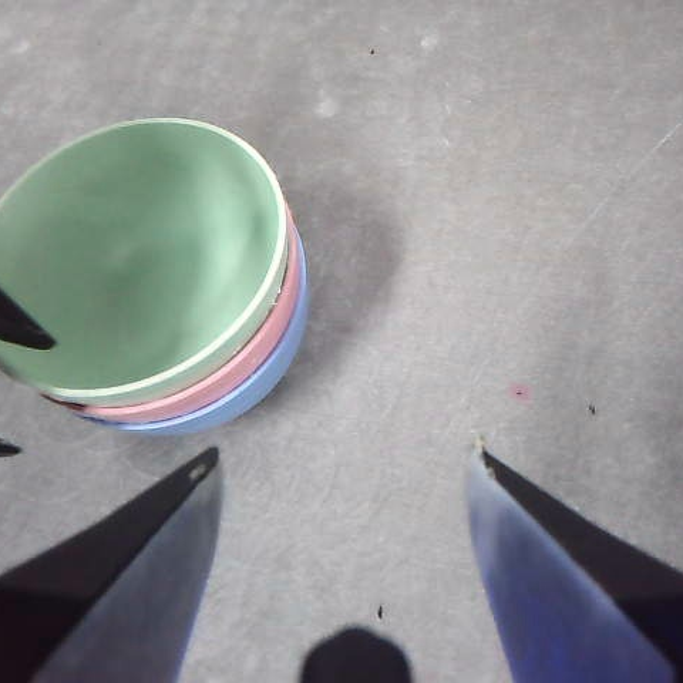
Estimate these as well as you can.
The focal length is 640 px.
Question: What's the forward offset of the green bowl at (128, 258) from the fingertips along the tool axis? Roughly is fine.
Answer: Along where the gripper points, the separation between its tips and the green bowl at (128, 258) is 24 cm.

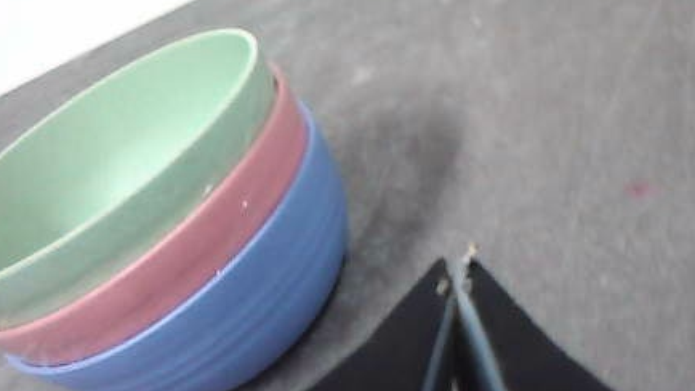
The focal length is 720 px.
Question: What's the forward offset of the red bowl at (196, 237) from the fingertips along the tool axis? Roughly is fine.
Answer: Along where the gripper points, the separation between its tips and the red bowl at (196, 237) is 9 cm.

